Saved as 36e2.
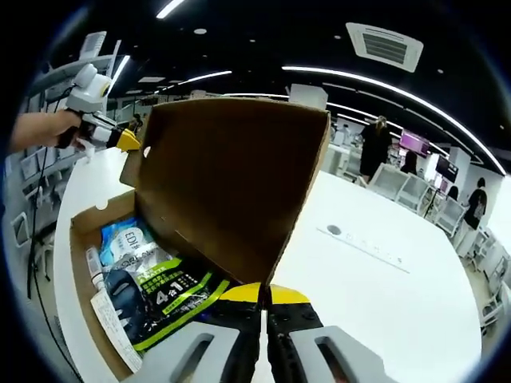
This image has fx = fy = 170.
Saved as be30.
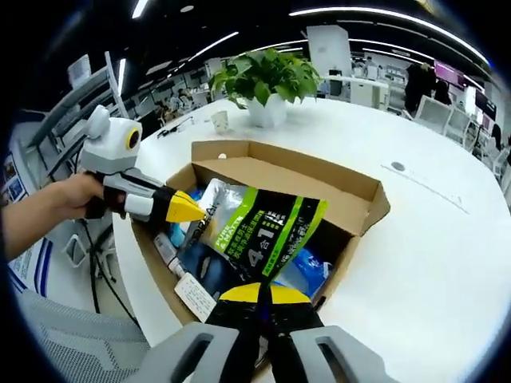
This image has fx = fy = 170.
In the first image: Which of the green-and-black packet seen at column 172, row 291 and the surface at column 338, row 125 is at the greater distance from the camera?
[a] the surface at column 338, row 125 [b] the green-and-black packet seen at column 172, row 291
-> a
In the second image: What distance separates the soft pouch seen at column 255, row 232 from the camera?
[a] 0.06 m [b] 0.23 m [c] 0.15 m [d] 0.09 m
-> c
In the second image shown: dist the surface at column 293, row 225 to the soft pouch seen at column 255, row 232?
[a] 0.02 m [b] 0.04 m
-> b
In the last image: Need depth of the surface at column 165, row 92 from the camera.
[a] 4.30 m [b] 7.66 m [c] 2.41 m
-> a
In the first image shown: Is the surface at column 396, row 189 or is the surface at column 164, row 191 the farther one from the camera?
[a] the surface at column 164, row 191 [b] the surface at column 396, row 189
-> b
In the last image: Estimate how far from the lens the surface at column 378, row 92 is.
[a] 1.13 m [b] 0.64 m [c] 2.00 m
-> c
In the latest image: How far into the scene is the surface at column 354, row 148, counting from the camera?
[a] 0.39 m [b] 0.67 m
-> a
